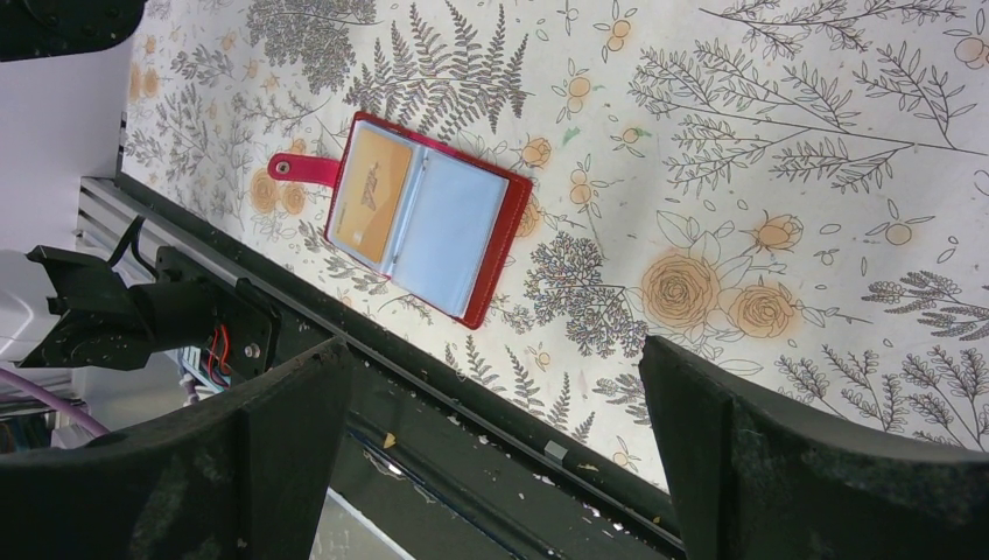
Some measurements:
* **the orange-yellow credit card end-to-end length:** 85 millimetres
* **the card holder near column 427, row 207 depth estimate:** 337 millimetres
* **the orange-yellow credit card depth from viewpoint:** 355 millimetres
